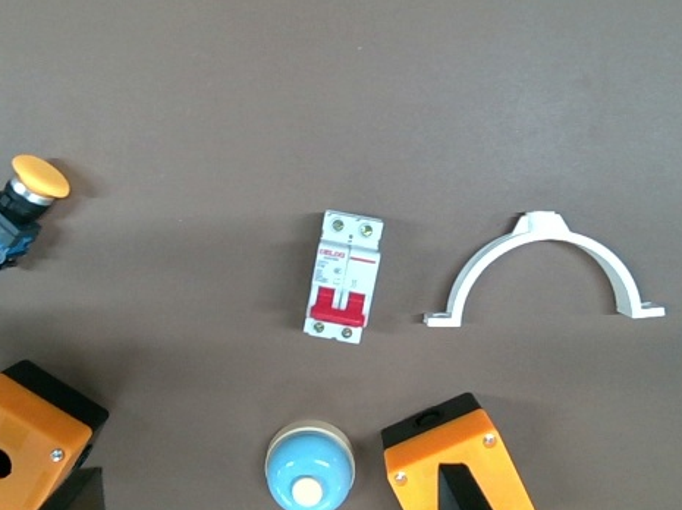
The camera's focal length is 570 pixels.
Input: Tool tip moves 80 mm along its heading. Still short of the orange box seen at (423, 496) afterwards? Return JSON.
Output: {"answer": true}
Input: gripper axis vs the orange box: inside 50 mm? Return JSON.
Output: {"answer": false}
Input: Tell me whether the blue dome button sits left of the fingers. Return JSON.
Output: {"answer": false}
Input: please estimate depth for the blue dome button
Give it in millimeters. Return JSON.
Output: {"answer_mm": 371}
